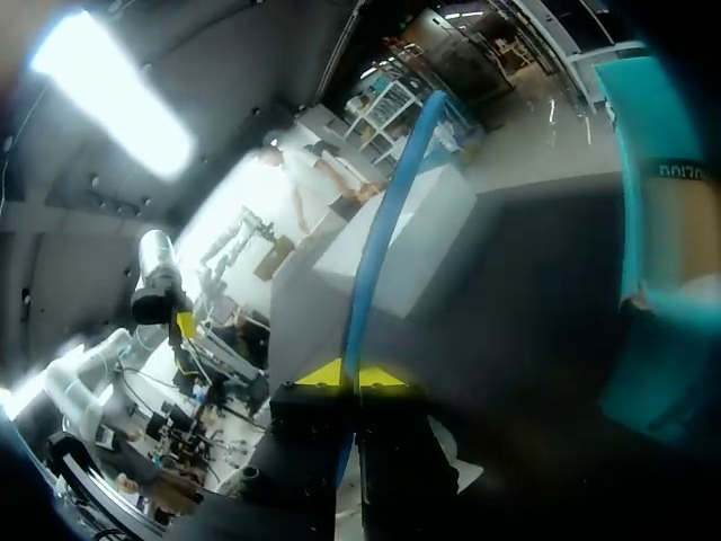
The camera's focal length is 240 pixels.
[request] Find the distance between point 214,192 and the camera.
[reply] Somewhere near 147.1 inches.
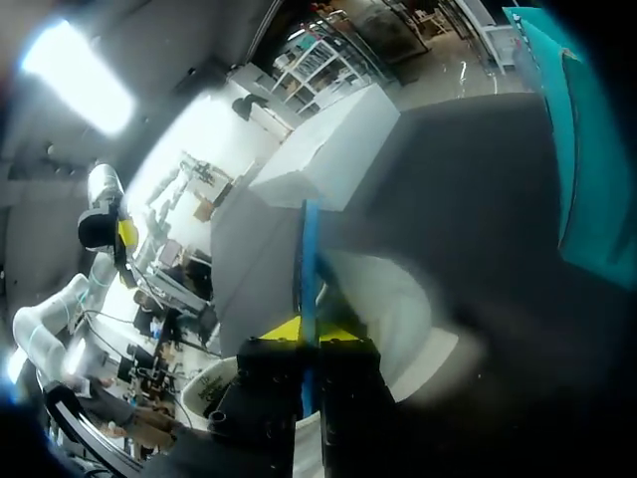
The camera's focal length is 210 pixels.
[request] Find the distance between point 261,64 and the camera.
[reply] Somewhere near 140.9 inches.
